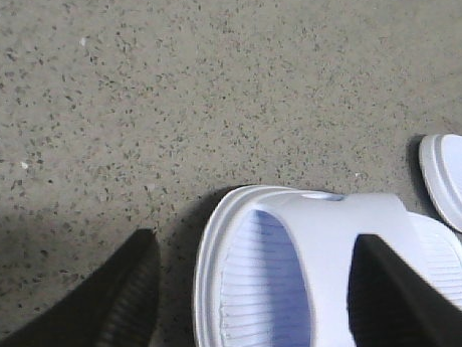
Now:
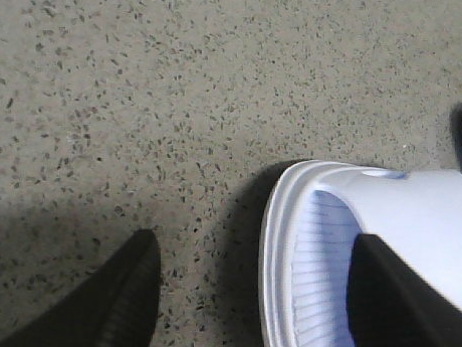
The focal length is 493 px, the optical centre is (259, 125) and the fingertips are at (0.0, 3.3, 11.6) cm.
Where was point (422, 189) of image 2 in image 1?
[357, 210]
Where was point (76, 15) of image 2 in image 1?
[36, 59]
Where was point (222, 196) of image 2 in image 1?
[168, 216]
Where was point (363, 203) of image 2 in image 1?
[298, 222]
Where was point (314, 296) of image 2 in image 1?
[251, 307]
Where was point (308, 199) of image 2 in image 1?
[246, 218]
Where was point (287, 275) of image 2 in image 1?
[216, 285]
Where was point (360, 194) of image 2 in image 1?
[295, 214]
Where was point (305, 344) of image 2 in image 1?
out of view
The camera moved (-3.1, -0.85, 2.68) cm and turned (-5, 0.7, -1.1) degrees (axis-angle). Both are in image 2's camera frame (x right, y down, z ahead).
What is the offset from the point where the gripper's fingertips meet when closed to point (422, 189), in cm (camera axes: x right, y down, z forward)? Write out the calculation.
Match in image 1: (357, 210)
Lens distortion: small
Corrected for the turn = (357, 210) rotated by (5, -0.7, 1.1) degrees = (348, 168)
Parallax in x = 348 - 422 = -74 px
Pixels from centre = 348 - 259 = 89 px
Depth = (focal length * move right - pixels from centre * move ahead) / parallax = (493 * (-3.1) - 89 * 2.68) / (-74) = (-1528.3 - 238.52) / (-74) = -1766.82 / (-74) = 23.9 cm
Right of the camera = (x - centre x) * depth / focal length = (422 - 259) * 23.9 / 493 = 7.9 cm
Down from the camera = (y - centre y) * depth / focal length = (189 - 125) * 23.9 / 493 = 3.1 cm
From the fingertips = (right, down, depth) - fingertips = (7.9, 3.1, 23.9) - (0.0, 3.3, 11.6) = (7.9, -0.2, 12.3) cm
Is that point where the fingertips would close? no
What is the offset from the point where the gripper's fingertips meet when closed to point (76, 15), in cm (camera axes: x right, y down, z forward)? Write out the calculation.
Match in image 1: (36, 59)
Lens distortion: small
Corrected for the turn = (36, 59) rotated by (5, -0.7, 1.1) degrees = (27, 10)
Parallax in x = 27 - 76 = -49 px
Pixels from centre = 27 - 259 = -232 px
Depth = (focal length * move right - pixels from centre * move ahead) / parallax = (493 * (-3.1) - (-232) * 2.68) / (-49) = (-1528.3 - (-621.76)) / (-49) = -906.54 / (-49) = 18.5 cm
Right of the camera = (x - centre x) * depth / focal length = (76 - 259) * 18.5 / 493 = -6.9 cm
Down from the camera = (y - centre y) * depth / focal length = (15 - 125) * 18.5 / 493 = -4.1 cm
From the fingertips = (right, down, depth) - fingertips = (-6.9, -4.1, 18.5) - (0.0, 3.3, 11.6) = (-6.9, -7.4, 6.9) cm
Is that point where the fingertips would close? no
